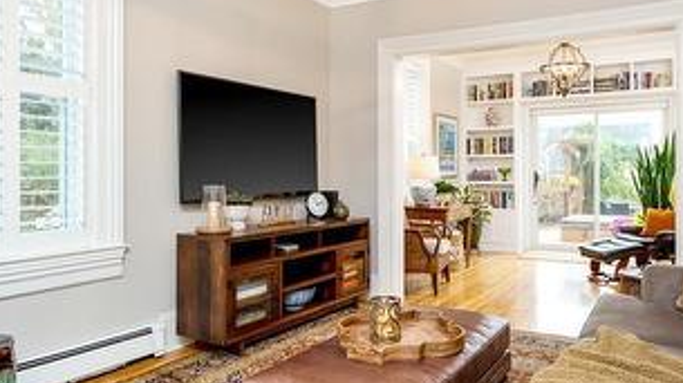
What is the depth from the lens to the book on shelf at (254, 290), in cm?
327.6
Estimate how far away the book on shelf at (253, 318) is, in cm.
328.3
